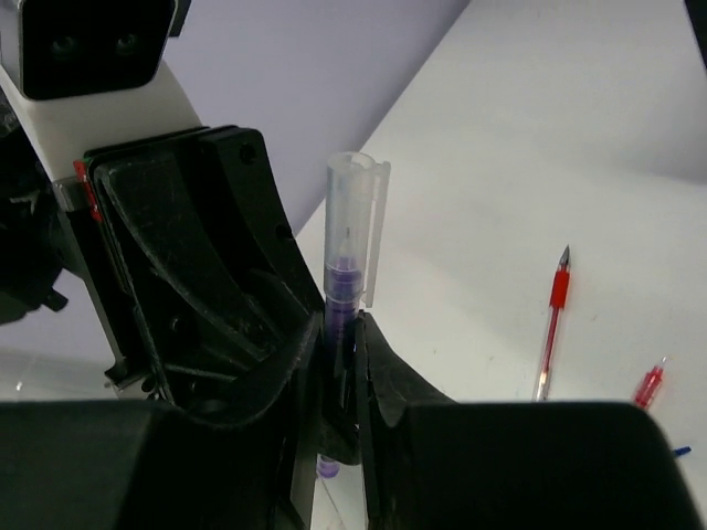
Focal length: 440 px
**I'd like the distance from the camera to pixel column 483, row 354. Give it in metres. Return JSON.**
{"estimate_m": 0.330}

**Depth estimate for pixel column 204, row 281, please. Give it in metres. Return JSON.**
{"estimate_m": 0.132}

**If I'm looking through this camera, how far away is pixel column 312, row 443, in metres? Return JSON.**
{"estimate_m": 0.106}

